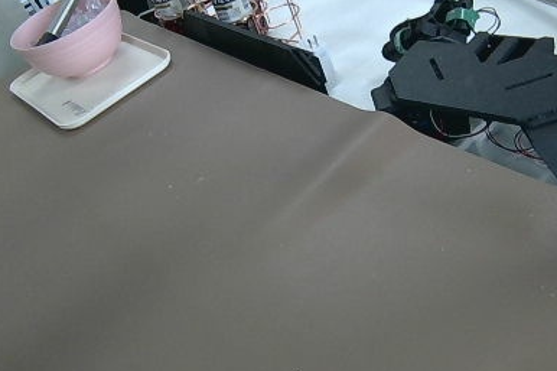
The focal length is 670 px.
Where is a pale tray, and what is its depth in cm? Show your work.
Location: (69, 103)
Edge pixels: (32, 107), (169, 54)
Apparent size = √((169 - 32)² + (107 - 54)²) = 147 px
Physical size ≈ 25.4 cm
Distance from the camera = focal length · physical size / apparent size = 670 · 25.4 / 147 = 115.8 cm
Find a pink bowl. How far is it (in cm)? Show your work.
Location: (81, 52)
Edge pixels: (23, 56), (120, 22)
Apparent size = √((120 - 23)² + (56 - 22)²) = 103 px
Physical size ≈ 17.0 cm
Distance from the camera = focal length · physical size / apparent size = 670 · 17.0 / 103 = 110.6 cm
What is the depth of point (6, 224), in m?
0.909
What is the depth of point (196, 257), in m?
0.733
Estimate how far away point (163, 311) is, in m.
0.687
